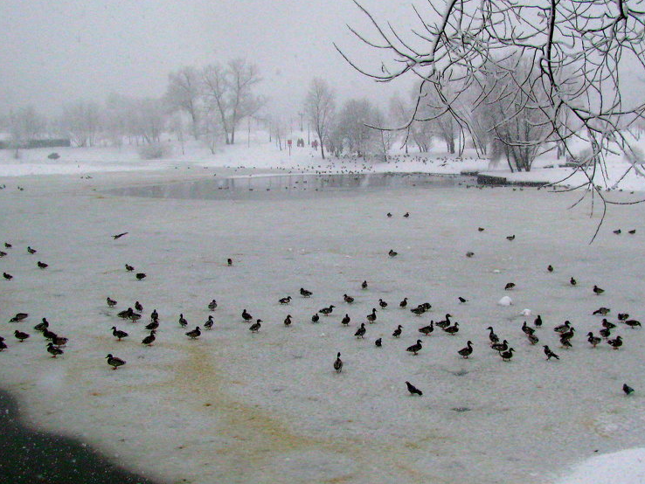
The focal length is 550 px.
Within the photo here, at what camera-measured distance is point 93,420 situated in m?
5.12

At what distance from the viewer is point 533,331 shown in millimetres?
6811

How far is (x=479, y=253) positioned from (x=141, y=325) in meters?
7.66

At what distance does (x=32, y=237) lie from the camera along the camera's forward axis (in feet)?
50.0

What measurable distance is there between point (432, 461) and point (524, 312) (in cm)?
411

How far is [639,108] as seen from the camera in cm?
300

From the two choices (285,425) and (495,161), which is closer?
(285,425)

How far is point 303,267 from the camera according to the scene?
11.1 meters

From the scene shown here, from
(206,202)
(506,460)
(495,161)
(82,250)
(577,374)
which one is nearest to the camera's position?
(506,460)

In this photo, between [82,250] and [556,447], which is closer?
[556,447]

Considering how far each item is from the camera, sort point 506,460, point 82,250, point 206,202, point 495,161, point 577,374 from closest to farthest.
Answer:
point 506,460 < point 577,374 < point 82,250 < point 206,202 < point 495,161

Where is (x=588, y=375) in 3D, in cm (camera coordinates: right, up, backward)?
(282, -141, -571)

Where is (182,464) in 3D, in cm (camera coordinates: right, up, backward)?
(-109, -174, -436)

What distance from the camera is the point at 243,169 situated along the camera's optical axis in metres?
56.5

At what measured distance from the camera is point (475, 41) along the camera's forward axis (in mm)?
4127

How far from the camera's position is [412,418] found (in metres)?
4.93

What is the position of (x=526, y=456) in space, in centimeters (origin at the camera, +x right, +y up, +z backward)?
(160, -168, -425)

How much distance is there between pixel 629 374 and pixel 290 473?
382 centimetres

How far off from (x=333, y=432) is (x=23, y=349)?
4.35 metres

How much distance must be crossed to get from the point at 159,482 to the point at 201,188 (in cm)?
2882

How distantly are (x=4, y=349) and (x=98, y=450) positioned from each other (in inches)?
123

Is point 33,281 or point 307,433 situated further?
point 33,281

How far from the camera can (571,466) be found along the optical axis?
13.4 feet
